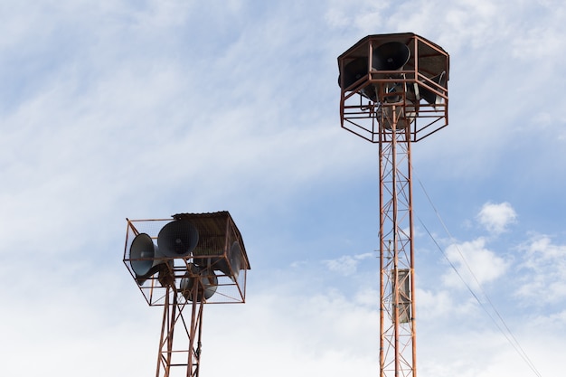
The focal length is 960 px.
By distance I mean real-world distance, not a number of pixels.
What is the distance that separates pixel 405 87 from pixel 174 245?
1517 centimetres

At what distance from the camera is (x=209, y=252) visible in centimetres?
4956

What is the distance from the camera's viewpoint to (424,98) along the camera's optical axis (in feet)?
180

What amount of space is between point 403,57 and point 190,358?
1954cm

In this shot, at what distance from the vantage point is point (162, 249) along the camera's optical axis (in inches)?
1869

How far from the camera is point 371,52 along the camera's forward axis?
52.3 m

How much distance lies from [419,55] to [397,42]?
226 centimetres

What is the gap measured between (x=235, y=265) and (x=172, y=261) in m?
3.42

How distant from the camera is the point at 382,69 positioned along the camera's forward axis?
52469 millimetres

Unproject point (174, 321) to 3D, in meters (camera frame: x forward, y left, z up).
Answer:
(50.03, 5.65, -6.89)

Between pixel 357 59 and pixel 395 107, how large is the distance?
11.2ft

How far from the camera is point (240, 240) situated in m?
51.2

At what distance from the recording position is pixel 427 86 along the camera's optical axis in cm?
5259

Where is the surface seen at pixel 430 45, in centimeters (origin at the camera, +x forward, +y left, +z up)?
(5303, -812, 785)

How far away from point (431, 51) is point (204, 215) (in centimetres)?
1586

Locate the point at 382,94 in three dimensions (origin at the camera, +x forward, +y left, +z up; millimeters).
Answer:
(52594, -5445, 5125)

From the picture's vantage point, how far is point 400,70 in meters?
52.1

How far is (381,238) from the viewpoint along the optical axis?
171ft
